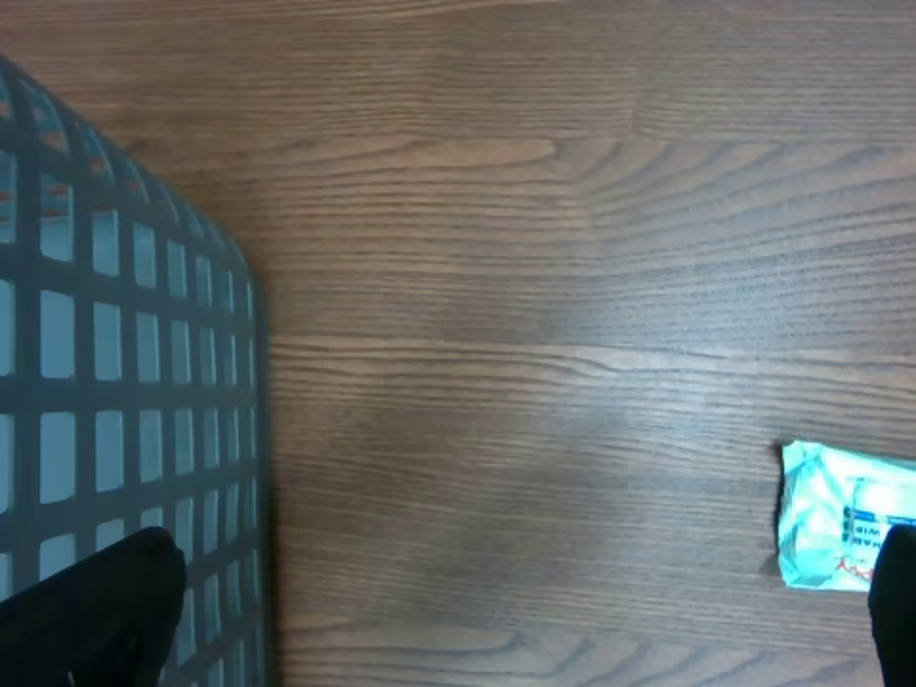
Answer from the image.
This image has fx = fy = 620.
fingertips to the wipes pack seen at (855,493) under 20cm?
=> no
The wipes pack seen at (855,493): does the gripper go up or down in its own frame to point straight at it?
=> down
